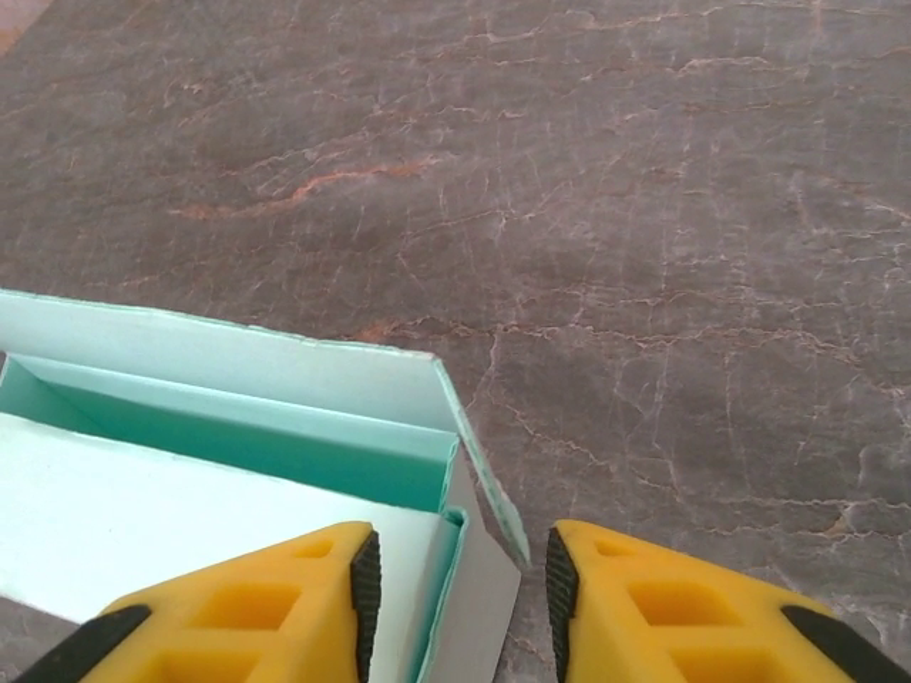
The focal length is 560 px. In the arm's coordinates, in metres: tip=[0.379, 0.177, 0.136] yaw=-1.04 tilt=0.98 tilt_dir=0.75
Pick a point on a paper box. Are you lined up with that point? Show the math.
Paper box: at (108, 501)
Where the gripper would land if it went straight down: (566, 590)
Offset right in the image ~ -0.088 m
Offset up in the image ~ 0.014 m
Image right, in the arm's axes = (cos(yaw), sin(yaw)) = (cos(-1.04), sin(-1.04)) = (0.506, -0.862)
Image up, in the arm's axes = (-sin(yaw), cos(yaw)) = (0.862, 0.506)
Move = offset right * image right + offset up * image up = -0.088 * (0.506, -0.862) + 0.014 * (0.862, 0.506) = (-0.032, 0.083) m
New position = tip + move = (0.379, 0.177) + (-0.032, 0.083) = (0.347, 0.260) m
Distance to move = sqrt((-0.032)**2 + 0.083**2) = 0.089 m
Lined up (within 0.02 m)? 0.089 >= 0.02, so no
